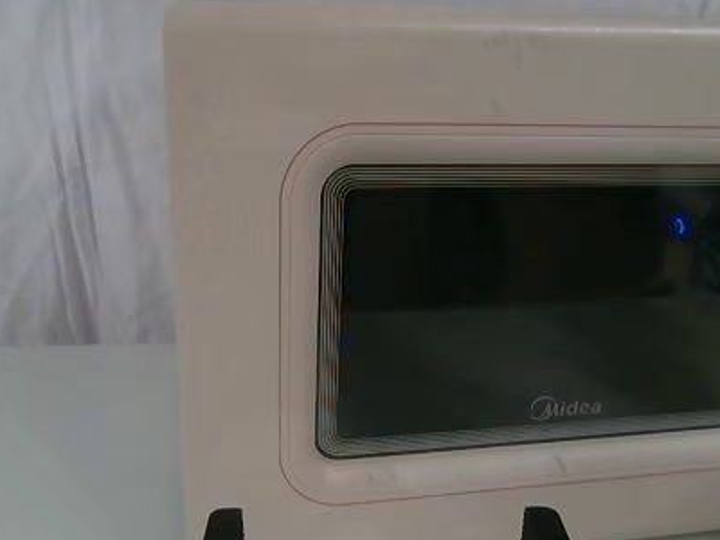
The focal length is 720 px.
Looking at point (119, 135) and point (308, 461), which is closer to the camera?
point (308, 461)

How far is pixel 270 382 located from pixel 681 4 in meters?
0.54

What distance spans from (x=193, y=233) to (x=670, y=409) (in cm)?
23.1

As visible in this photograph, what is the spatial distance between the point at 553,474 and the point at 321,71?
8.02 inches

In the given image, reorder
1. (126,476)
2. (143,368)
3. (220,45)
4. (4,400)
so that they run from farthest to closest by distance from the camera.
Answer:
(143,368) > (4,400) > (126,476) > (220,45)

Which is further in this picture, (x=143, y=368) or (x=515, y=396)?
(x=143, y=368)

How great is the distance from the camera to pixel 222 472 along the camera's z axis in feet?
0.93

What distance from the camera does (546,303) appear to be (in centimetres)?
29.6

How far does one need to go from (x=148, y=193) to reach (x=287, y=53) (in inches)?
15.75

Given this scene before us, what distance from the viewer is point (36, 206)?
0.59 meters

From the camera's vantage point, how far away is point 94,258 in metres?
0.61

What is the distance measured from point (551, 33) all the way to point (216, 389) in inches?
6.96

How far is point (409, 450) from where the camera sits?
0.31 m

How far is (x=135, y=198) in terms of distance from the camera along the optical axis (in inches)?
23.58

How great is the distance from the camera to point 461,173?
0.26 metres

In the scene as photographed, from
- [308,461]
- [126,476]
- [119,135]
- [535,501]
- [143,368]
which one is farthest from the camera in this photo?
[119,135]

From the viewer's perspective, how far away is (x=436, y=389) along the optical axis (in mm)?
299

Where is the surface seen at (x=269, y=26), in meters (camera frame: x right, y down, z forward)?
(-0.029, -0.077, 0.227)

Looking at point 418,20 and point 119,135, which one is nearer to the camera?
point 418,20

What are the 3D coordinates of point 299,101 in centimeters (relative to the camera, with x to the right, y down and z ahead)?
(-2.0, -5.6, 23.7)

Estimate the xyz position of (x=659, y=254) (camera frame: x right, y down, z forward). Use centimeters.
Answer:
(12.5, -0.6, 29.9)

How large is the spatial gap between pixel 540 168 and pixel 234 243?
11.7 cm

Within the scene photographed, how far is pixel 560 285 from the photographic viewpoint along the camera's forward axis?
0.965 feet
